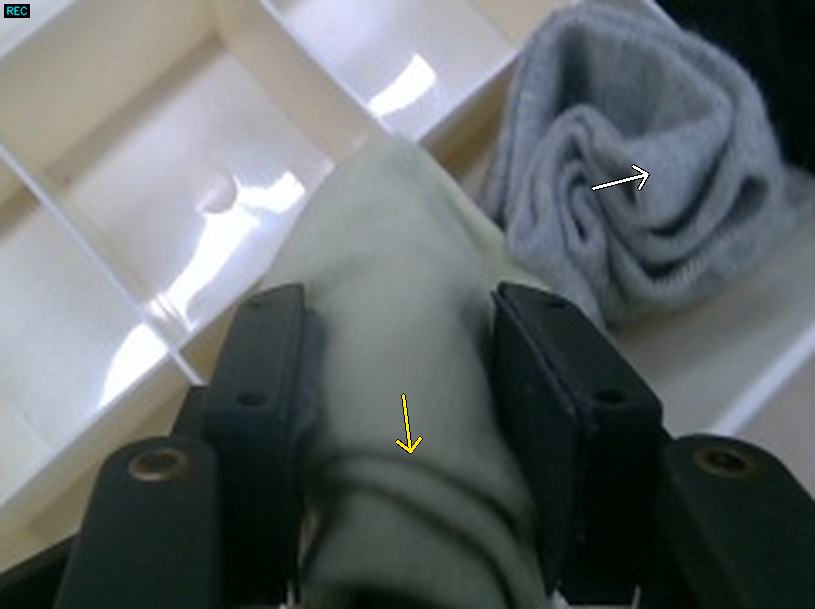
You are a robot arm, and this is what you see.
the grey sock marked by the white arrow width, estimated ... 55 mm
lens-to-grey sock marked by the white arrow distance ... 112 mm
